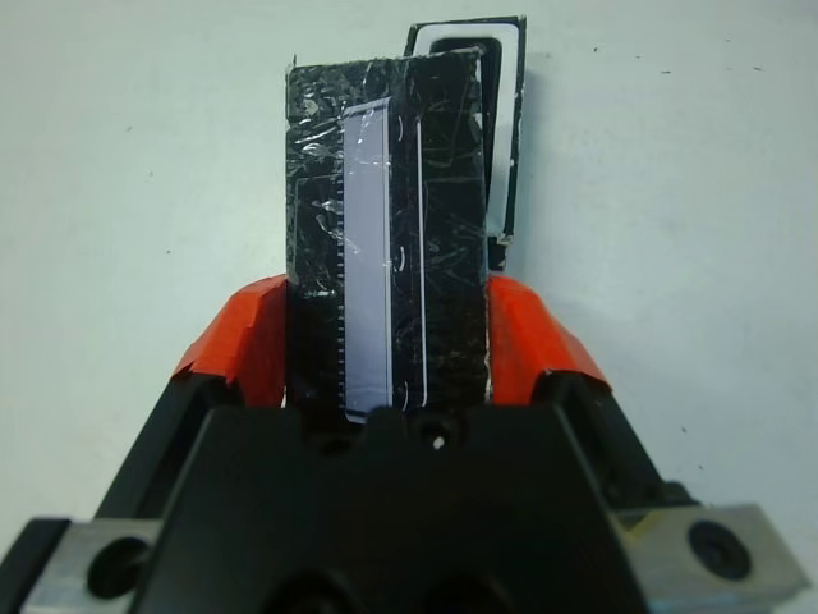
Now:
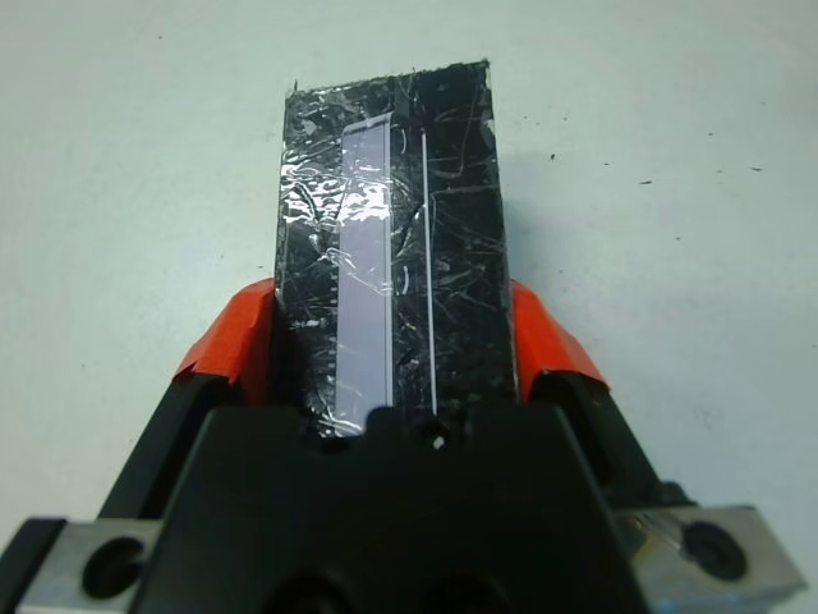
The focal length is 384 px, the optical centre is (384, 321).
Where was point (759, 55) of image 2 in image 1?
out of view
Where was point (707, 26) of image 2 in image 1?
out of view
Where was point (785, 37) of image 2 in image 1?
out of view
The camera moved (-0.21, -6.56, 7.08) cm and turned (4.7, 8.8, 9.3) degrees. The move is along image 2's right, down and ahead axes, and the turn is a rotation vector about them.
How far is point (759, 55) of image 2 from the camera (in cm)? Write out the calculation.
Match in image 1: out of view, so can't triangulate
Estimated depth ≈ 16.8 cm
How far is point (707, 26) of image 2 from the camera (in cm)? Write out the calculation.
Match in image 1: out of view, so can't triangulate
Estimated depth ≈ 17.9 cm
